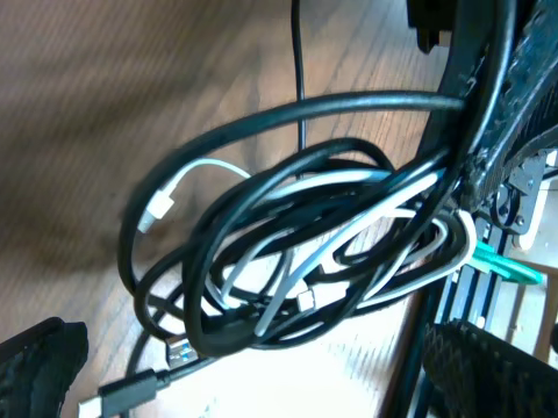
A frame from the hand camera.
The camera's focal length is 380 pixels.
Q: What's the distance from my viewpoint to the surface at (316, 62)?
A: It's 28.7 cm away.
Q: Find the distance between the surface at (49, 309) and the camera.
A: Looks like 20.6 cm.
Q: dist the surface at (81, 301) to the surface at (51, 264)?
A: ~2.7 cm
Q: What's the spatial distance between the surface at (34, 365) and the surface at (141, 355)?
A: 16.5 cm or so.
